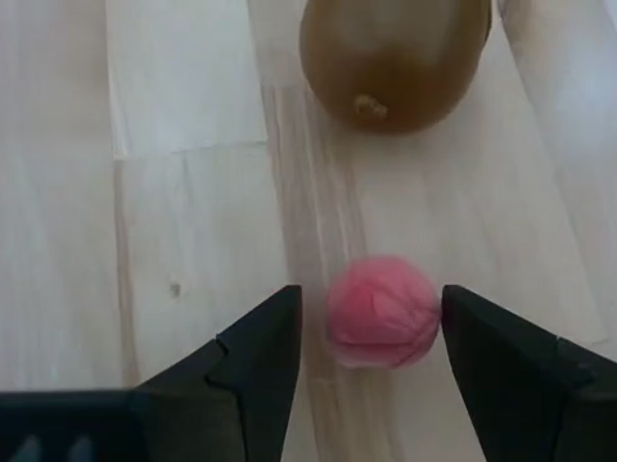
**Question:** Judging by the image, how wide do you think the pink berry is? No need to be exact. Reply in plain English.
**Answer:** Just about 3 cm.

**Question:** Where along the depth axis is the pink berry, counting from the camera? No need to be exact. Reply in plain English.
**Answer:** Roughly 10 cm from the viewpoint.

